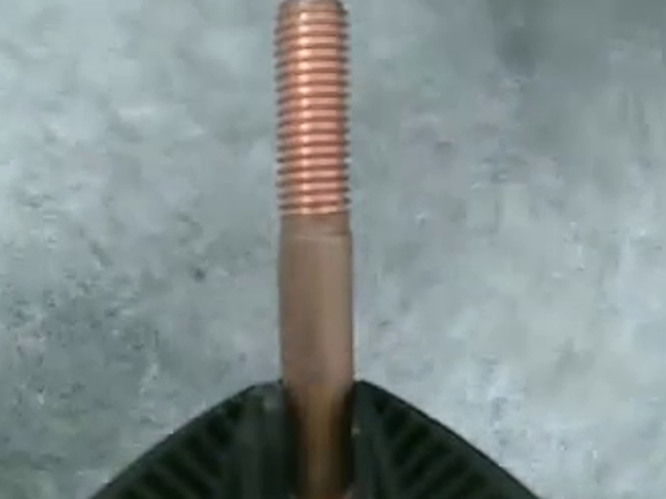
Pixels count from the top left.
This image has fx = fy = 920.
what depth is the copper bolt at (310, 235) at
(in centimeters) About 12.3 cm.
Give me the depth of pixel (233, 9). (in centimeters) About 19.2 cm.
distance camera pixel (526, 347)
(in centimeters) About 22.5 cm.
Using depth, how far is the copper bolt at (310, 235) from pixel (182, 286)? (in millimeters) About 99 mm.
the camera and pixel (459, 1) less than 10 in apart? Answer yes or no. Yes.
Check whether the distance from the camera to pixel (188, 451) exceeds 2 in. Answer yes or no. Yes.
